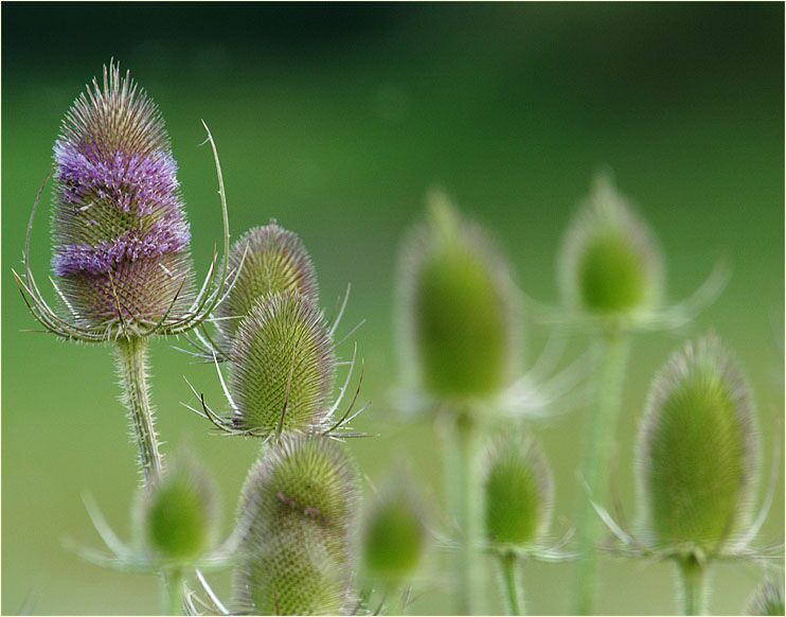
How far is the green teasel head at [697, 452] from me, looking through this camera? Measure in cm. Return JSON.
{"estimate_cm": 41.0}
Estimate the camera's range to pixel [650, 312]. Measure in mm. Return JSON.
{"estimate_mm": 407}
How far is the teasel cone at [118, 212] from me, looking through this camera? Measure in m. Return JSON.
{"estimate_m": 0.505}
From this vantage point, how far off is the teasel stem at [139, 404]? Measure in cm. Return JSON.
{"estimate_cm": 51.5}
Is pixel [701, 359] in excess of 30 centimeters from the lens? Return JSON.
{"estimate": true}
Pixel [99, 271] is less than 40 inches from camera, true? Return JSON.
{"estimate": true}
